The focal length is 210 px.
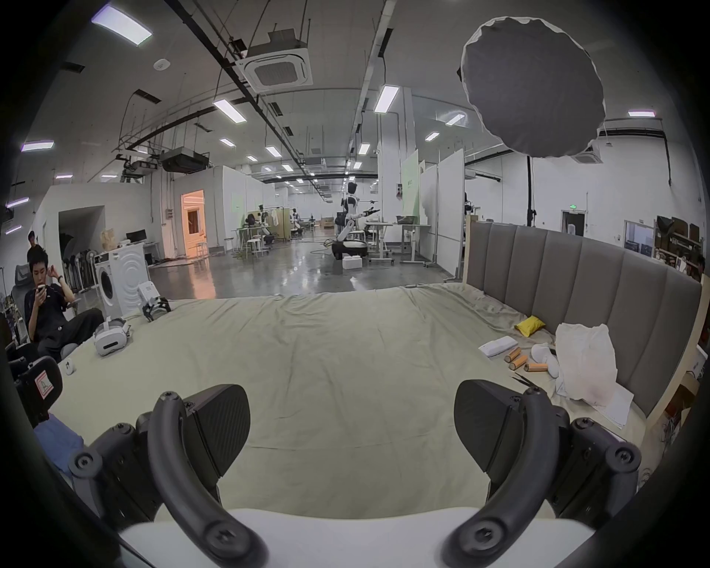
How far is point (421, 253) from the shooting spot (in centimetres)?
418.6

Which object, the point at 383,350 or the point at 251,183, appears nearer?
the point at 383,350

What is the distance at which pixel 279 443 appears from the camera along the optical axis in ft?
0.940

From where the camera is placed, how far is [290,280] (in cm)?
308.9

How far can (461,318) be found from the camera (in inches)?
27.96

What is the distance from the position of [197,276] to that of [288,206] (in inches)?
155.94

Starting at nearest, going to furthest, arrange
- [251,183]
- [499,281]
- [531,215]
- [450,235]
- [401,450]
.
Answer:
[401,450], [499,281], [531,215], [450,235], [251,183]

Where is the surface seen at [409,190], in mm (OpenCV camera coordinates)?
(1085, -1851, 3814)

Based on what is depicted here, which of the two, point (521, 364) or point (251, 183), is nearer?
point (521, 364)

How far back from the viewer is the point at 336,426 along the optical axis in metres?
0.334

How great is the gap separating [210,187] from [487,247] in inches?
294.14

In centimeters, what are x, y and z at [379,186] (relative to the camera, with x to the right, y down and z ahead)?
(68.7, -275.0, 547.4)

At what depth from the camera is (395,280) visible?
286.4 centimetres

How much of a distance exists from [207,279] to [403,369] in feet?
13.594

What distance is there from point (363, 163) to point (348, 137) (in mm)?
1135

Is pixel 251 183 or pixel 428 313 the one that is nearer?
pixel 428 313

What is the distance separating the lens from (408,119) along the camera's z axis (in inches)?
188.31

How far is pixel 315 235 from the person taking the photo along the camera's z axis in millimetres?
6489

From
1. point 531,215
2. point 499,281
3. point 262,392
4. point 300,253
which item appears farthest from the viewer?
point 300,253

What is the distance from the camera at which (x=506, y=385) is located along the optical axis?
378 mm

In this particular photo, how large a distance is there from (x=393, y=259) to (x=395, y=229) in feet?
4.971

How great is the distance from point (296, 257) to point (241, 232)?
2676 mm

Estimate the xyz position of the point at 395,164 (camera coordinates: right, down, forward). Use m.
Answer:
(1.135, -3.379, 5.235)
